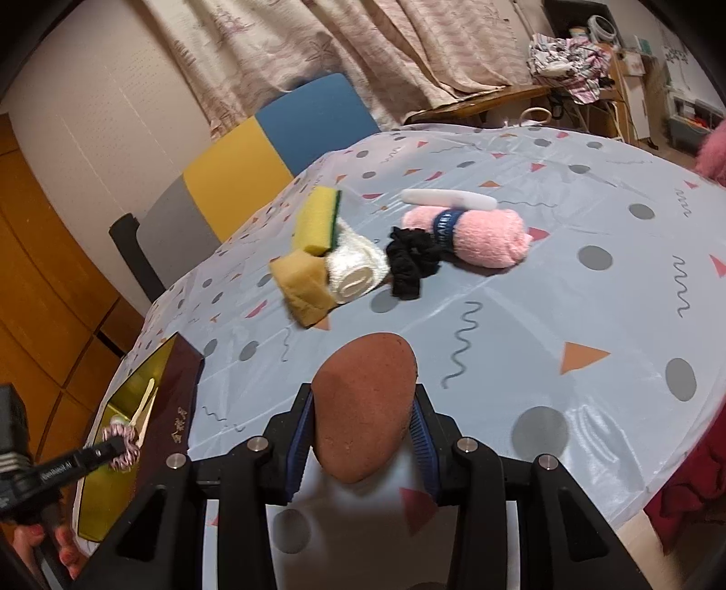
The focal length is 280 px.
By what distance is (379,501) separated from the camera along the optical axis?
0.13m

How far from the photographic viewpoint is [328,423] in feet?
0.34

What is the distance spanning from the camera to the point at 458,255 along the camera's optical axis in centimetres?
22.2

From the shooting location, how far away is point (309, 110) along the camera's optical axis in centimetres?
81.5

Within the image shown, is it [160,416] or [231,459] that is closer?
[231,459]

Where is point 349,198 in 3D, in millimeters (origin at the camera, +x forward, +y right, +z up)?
(465, -20, 211)

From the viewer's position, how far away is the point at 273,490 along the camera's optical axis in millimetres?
61

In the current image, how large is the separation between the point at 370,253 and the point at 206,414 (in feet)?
0.78

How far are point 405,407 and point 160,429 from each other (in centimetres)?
24.2

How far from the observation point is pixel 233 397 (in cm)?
25.1

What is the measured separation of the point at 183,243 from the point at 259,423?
107.7 cm

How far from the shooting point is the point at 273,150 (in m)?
0.86

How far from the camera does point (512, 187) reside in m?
0.28

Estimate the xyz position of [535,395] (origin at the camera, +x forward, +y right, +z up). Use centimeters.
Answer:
(12.5, 9.4, -4.2)

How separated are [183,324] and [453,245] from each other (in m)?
0.53

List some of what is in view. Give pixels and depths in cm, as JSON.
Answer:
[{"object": "rolled pink towel", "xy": [481, 241], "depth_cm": 19.2}, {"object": "patterned tablecloth", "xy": [567, 295], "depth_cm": 15.3}, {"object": "black scrunchie", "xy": [411, 263], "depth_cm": 21.1}]

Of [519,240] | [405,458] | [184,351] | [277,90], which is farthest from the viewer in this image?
[277,90]

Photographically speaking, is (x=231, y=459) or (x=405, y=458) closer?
(x=231, y=459)
